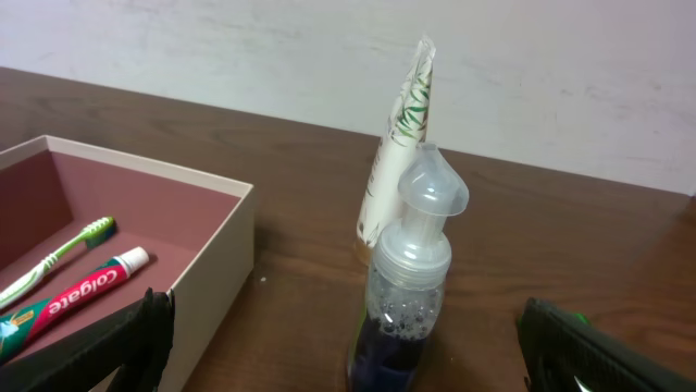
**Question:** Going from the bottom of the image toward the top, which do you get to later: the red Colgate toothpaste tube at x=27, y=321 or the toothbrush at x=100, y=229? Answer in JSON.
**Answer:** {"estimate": "the toothbrush"}

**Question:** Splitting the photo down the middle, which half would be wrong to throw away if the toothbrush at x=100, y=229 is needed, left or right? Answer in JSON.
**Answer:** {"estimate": "left"}

